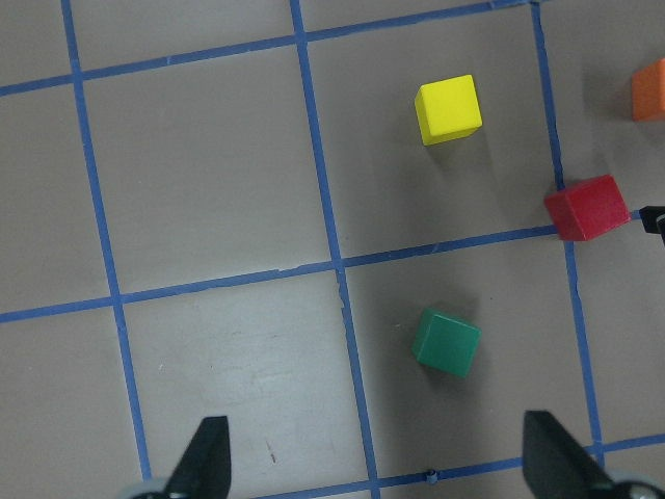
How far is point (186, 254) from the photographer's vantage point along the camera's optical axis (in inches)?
20.05

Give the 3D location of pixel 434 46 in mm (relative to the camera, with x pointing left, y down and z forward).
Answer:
(-103, -212, 498)

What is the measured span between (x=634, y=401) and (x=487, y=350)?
0.16 m

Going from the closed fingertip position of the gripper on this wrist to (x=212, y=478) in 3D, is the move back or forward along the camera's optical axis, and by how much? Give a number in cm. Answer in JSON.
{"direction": "back", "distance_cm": 3.4}

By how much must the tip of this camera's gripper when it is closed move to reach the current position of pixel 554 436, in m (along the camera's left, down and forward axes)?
(-0.045, -0.009, -0.034)

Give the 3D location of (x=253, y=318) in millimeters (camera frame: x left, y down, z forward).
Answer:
(87, 71, 510)

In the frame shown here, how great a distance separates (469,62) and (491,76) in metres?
0.03

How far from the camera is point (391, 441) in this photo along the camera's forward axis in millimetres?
512

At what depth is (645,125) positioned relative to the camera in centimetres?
49.7

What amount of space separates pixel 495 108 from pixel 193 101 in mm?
313

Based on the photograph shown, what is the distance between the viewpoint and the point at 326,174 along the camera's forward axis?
1.654 ft

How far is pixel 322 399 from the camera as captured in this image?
0.51 meters

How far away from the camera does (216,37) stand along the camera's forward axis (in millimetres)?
502

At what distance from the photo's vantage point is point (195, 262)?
50.9 centimetres

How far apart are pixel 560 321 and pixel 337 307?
0.23 m

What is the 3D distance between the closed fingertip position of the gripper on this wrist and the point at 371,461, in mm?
390

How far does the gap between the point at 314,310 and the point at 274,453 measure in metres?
0.16

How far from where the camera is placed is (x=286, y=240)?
0.51m

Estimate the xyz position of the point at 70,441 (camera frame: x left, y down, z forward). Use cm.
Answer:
(28.6, 20.5, 51.9)

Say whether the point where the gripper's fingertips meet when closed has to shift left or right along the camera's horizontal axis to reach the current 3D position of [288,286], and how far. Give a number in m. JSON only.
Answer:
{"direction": "left", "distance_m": 0.062}

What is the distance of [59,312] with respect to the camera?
51.4cm

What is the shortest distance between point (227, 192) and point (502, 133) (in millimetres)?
293
